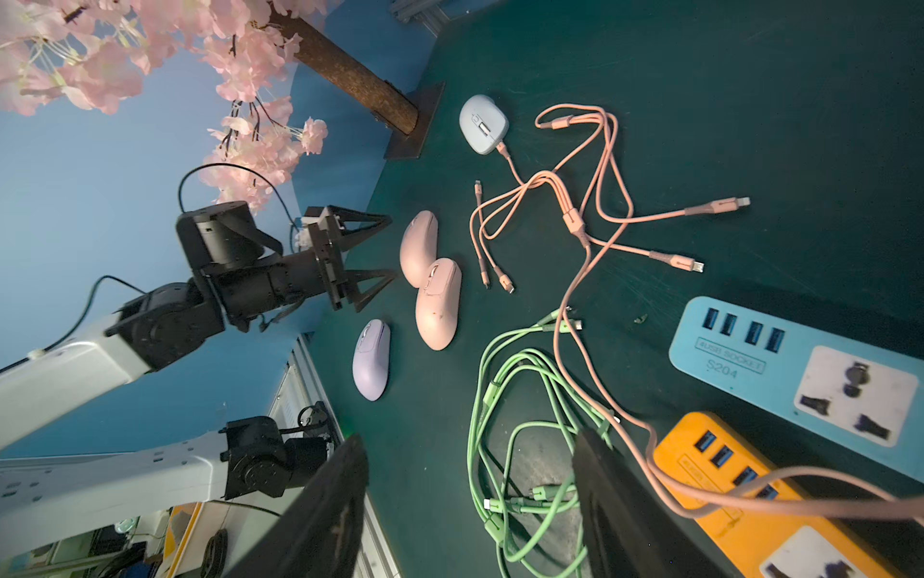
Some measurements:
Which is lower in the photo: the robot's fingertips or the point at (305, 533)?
The point at (305, 533).

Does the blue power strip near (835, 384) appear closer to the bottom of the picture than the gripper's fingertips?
No.

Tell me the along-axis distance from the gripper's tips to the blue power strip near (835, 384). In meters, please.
0.064 m.

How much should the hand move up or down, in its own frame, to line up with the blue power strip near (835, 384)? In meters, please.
0.036 m down.

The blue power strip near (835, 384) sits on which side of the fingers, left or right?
Right.

